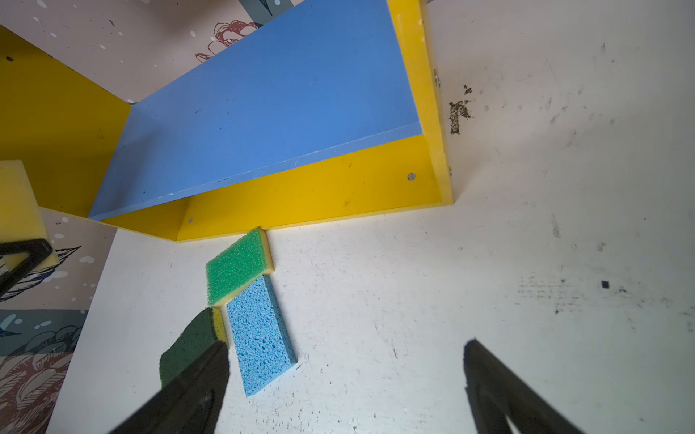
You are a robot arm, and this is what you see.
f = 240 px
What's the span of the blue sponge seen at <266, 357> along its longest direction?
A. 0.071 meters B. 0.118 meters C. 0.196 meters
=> B.
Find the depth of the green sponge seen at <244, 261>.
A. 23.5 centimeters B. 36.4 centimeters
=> B.
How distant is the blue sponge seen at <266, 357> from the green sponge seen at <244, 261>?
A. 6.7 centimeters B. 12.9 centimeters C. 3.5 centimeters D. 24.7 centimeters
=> B.
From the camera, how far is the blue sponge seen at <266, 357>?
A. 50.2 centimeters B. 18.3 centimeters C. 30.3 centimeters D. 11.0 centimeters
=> C.
